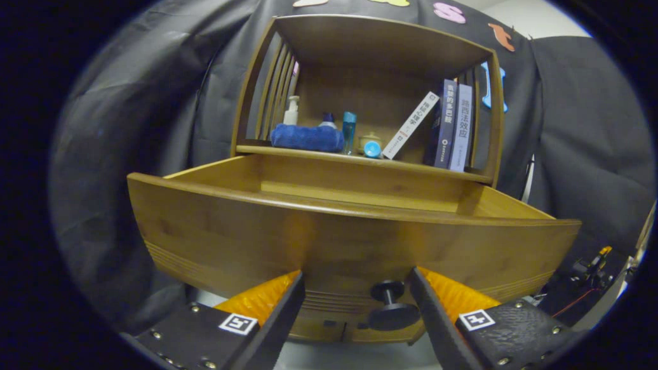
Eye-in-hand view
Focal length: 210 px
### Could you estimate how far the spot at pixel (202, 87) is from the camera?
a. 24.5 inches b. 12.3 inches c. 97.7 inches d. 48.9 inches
a. 24.5 inches

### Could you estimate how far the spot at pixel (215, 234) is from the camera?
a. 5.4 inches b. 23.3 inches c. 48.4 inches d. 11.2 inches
a. 5.4 inches

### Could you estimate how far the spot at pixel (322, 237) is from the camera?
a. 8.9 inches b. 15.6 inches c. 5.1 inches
c. 5.1 inches

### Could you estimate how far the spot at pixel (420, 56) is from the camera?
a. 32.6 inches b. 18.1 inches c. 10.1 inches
b. 18.1 inches

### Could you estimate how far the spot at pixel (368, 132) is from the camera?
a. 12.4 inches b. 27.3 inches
b. 27.3 inches

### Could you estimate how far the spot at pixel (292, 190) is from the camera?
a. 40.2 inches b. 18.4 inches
b. 18.4 inches

